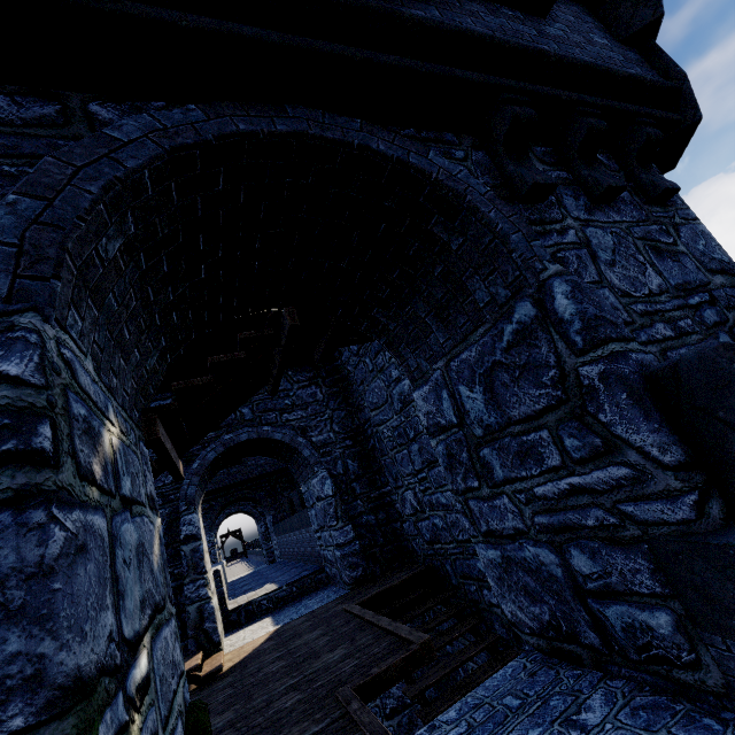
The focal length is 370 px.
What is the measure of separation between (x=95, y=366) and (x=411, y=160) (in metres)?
2.48

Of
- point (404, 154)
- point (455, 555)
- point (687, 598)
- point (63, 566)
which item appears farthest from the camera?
point (455, 555)

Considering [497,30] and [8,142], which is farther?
[497,30]

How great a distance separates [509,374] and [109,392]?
9.35 ft

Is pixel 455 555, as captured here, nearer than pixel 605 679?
No

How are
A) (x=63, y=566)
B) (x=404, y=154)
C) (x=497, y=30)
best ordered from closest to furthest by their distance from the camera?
1. (x=63, y=566)
2. (x=404, y=154)
3. (x=497, y=30)

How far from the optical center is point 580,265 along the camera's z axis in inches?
119

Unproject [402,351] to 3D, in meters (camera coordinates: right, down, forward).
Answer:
(0.42, -0.18, 4.36)

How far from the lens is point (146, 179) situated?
201cm

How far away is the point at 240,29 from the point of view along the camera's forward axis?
2146 mm

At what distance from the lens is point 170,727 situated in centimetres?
194

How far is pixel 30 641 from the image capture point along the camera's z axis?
3.28 ft

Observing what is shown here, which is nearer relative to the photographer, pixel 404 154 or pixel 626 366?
pixel 626 366

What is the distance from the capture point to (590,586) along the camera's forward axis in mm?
2738

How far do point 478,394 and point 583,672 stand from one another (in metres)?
2.32

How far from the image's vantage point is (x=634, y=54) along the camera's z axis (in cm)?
456

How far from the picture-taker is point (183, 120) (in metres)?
2.15

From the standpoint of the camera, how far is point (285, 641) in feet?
21.8

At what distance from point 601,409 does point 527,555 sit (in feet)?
5.34

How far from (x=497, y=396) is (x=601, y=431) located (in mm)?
889

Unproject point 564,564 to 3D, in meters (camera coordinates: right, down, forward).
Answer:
(1.56, 1.56, 2.92)

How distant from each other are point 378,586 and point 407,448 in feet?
9.83

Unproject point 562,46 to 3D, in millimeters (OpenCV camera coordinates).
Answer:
(1989, -3281, 3756)
